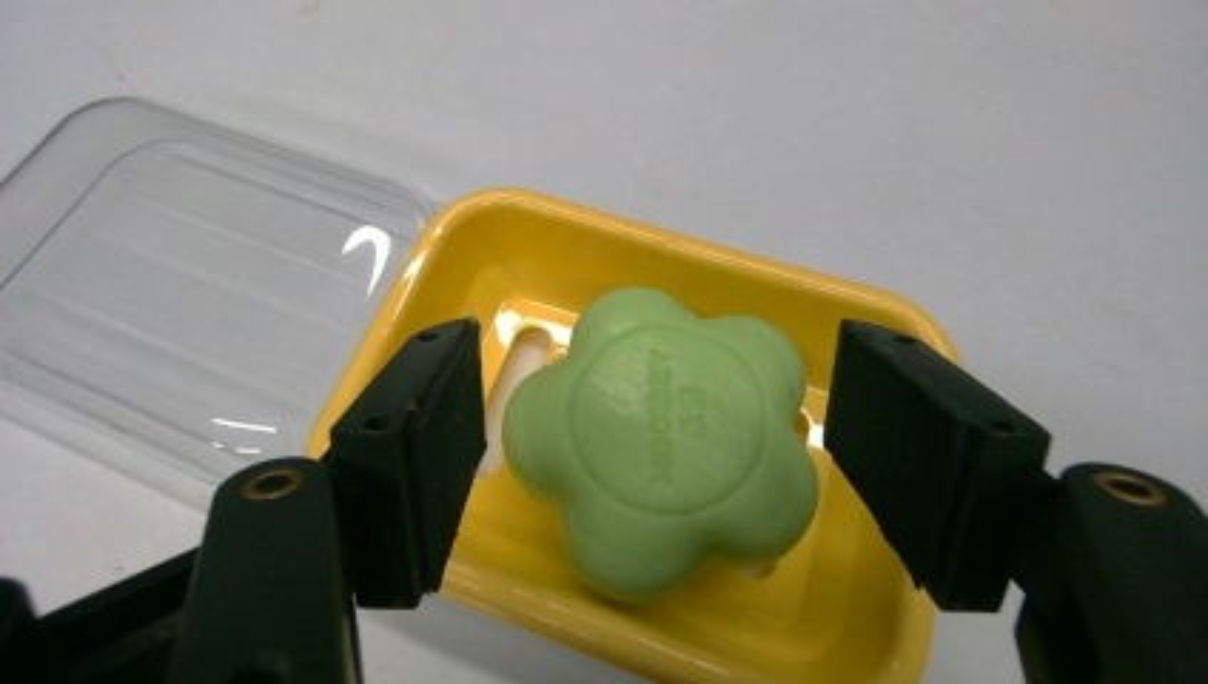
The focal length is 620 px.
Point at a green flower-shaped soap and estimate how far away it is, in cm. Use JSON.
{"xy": [662, 434], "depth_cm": 11.8}
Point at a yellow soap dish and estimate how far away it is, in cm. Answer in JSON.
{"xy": [431, 272], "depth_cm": 15.0}
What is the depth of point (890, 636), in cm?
11.3
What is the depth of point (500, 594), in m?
0.117
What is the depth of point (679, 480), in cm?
11.4
